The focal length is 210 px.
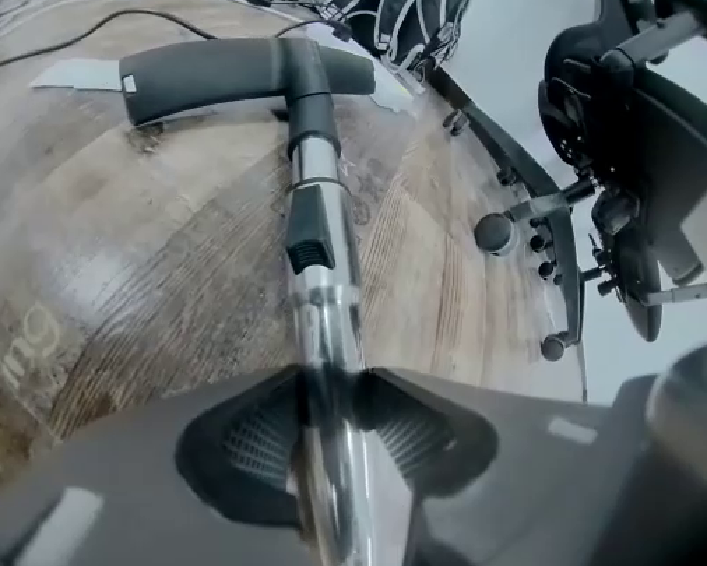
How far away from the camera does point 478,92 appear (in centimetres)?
64.0

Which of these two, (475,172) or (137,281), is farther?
(475,172)

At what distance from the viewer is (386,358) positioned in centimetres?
15.0

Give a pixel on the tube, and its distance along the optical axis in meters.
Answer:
(323, 322), 0.098 meters

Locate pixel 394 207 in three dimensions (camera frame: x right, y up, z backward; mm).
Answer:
(43, 76, -206)

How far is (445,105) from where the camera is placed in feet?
2.10

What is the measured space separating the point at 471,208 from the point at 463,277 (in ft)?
0.60

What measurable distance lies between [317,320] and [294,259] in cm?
3.2

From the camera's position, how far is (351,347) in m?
0.10

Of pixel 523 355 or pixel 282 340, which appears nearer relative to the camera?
pixel 282 340

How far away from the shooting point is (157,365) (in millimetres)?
71

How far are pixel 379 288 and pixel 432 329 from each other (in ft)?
0.23

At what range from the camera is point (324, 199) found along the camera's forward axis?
0.343 feet

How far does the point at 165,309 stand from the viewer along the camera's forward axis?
79mm

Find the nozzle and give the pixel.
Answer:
(249, 71)

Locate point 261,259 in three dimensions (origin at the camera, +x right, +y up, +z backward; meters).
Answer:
(-0.053, 0.013, -0.114)

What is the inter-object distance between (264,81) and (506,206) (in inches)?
30.01

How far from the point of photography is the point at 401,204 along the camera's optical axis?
21.6 centimetres

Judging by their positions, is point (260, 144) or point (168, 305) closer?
point (168, 305)
